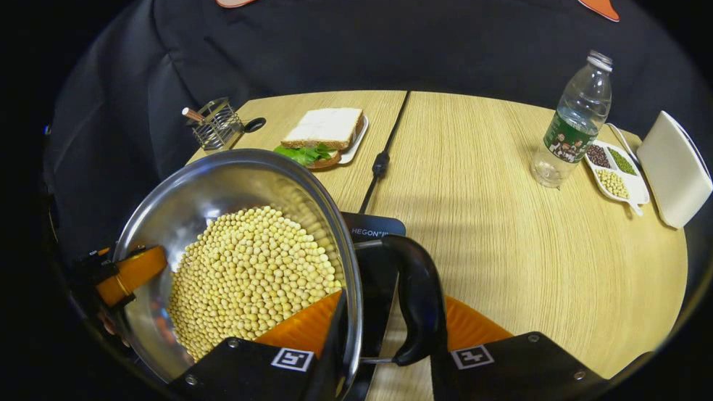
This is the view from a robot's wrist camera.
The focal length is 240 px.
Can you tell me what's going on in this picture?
A gripper's view looks over a wooden table where a metal pot full of round yellowish beans sits near a sandwich, a bottle and a few other items.

How much is the distance from the point at pixel (374, 266) to the light wooden table at pixel (508, 244)? Roughly is fine.
approx 16 centimetres

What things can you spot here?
Metal pot, yellowish beans, sandwich, plastic bottle, divided white dish, wire holder, black cable, wooden table.

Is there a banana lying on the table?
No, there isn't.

How far does the camera sit from the plated sandwich at pixel (323, 135)? Roughly is fine.
Roughly 30 centimetres from the viewpoint.

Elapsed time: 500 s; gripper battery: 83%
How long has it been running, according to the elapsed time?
The elapsed time is 500 s.

